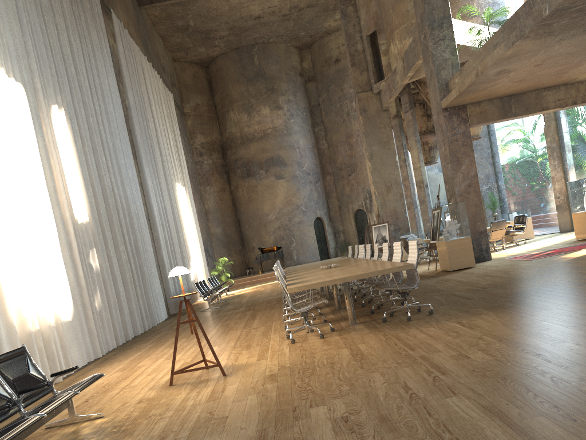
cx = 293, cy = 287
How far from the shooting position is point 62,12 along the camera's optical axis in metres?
9.88

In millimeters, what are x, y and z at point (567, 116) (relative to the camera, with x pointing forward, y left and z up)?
(35997, -19641, 12302)

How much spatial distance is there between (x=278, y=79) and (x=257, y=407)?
2409 cm

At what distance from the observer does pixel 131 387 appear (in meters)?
5.93

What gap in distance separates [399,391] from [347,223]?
78.1 ft

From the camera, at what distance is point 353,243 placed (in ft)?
88.8

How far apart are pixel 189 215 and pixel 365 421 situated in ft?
57.7

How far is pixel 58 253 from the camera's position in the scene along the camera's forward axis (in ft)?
25.1

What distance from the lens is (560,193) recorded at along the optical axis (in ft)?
54.9

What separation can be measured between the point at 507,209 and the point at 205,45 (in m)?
19.0

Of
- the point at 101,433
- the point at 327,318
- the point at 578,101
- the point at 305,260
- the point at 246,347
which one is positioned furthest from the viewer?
the point at 305,260

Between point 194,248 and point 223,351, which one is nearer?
point 223,351

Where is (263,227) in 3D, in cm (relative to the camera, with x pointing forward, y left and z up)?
(2593, 152, 311)

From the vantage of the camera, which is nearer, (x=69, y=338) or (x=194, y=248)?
(x=69, y=338)

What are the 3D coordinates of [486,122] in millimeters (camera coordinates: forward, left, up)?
(12253, -4706, 4020)

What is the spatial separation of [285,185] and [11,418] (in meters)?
21.2

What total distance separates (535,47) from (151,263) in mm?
9595

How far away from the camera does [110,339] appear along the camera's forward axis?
910cm

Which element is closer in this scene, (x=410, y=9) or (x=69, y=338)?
(x=69, y=338)

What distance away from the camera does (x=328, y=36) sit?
25.6 meters

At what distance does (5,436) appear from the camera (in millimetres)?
3200

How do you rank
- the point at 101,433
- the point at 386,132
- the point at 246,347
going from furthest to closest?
the point at 386,132 > the point at 246,347 > the point at 101,433

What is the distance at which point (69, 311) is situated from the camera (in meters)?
7.67
